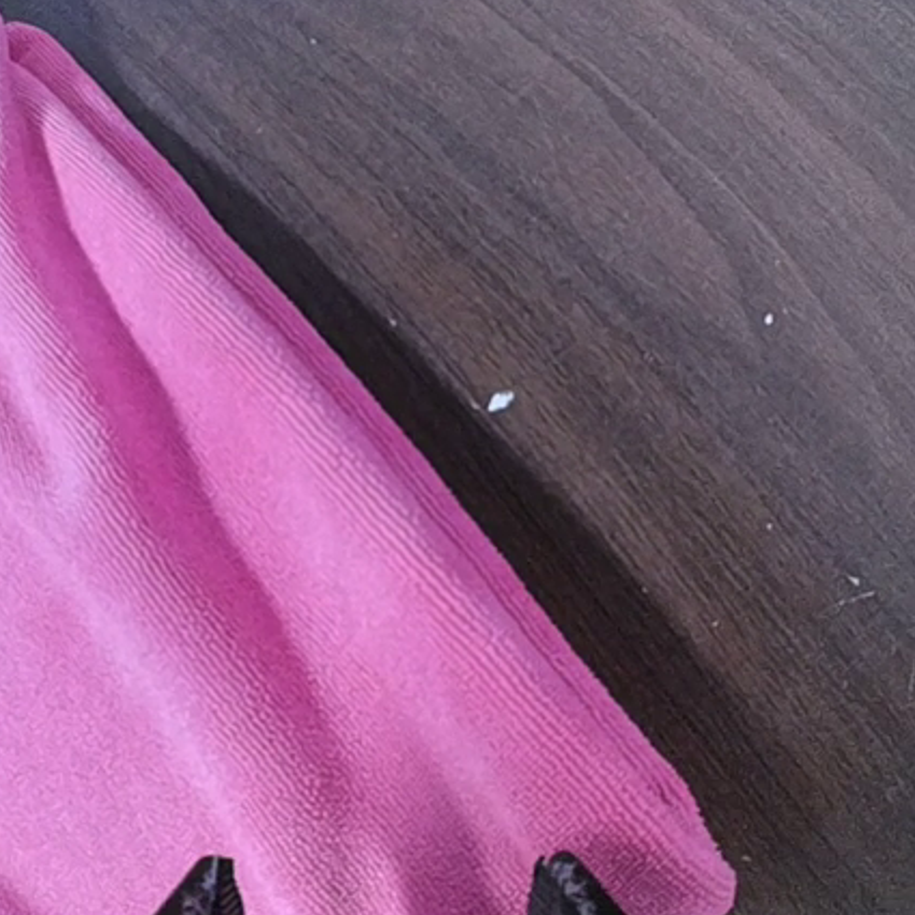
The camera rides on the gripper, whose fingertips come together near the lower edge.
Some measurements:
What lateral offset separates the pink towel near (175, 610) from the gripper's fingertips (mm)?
left by 37
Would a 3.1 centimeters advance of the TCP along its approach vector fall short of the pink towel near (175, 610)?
yep
